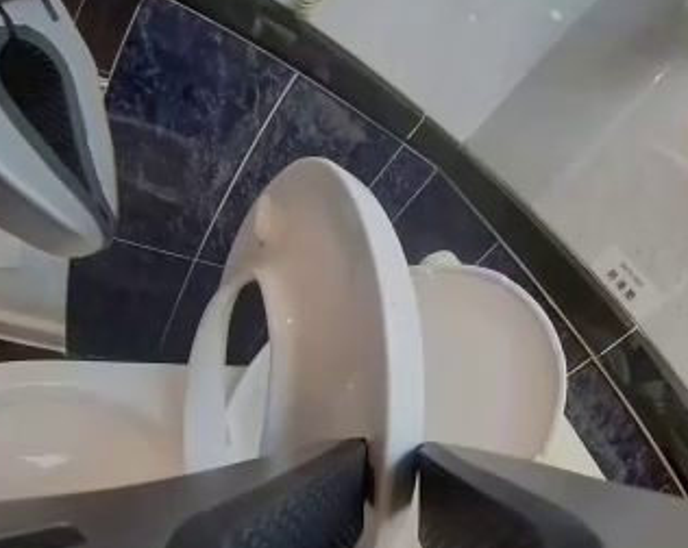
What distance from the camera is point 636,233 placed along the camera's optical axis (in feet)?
1.065

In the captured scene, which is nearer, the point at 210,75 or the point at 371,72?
the point at 210,75

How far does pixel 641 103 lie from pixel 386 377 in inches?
21.85

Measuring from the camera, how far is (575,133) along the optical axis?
41.6cm

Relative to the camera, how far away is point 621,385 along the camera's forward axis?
303 millimetres

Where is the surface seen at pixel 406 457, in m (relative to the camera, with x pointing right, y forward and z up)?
(0.019, 0.100, -0.062)

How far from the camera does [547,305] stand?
0.407m

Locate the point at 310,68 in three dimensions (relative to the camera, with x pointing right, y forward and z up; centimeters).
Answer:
(-5.7, 44.5, 30.3)

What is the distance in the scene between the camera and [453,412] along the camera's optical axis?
0.918 feet

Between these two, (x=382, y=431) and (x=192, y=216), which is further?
(x=192, y=216)

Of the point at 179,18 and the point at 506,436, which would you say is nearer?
the point at 506,436

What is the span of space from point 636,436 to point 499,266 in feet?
1.022

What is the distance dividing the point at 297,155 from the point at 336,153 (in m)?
0.069

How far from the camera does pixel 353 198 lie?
0.422 feet

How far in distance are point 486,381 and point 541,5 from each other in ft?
2.055

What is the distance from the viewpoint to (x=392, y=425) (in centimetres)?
10.1

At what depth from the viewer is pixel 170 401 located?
45.2 centimetres
